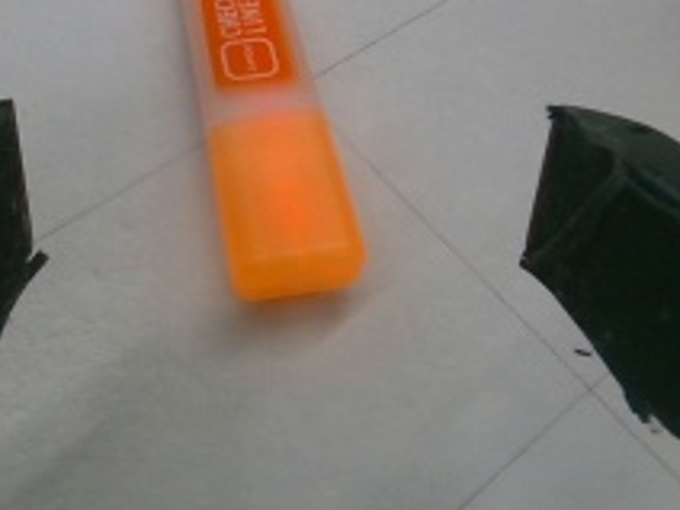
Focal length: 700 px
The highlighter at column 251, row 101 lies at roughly 14.4cm from the camera.
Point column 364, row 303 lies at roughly 14.7cm from the camera.
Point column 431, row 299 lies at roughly 15.0cm from the camera.
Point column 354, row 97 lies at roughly 17.1cm from the camera.
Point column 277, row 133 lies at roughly 14.2cm from the camera.
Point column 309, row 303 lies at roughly 14.6cm from the camera.
